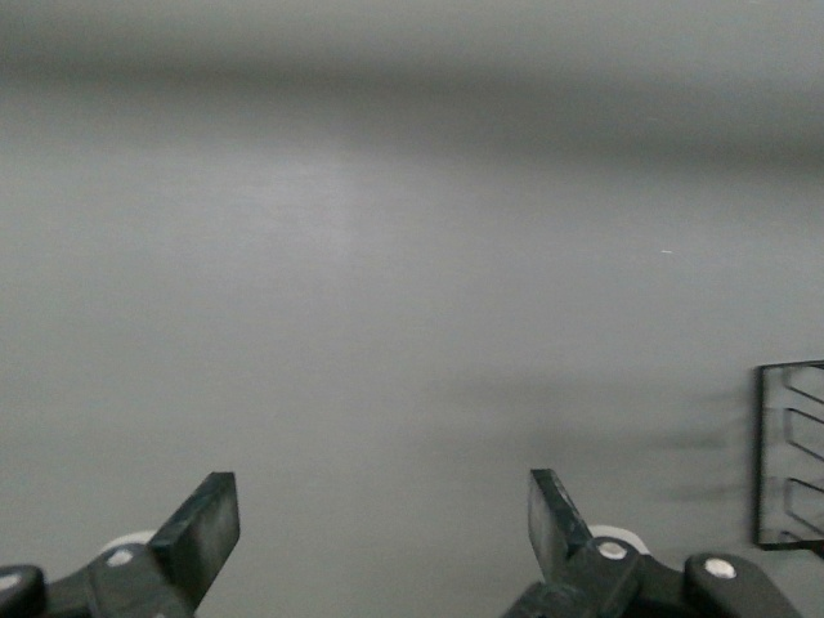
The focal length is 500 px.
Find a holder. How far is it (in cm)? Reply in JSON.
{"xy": [788, 453], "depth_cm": 60.0}
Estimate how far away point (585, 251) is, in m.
0.579
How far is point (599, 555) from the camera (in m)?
0.105
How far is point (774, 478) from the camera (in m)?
0.603
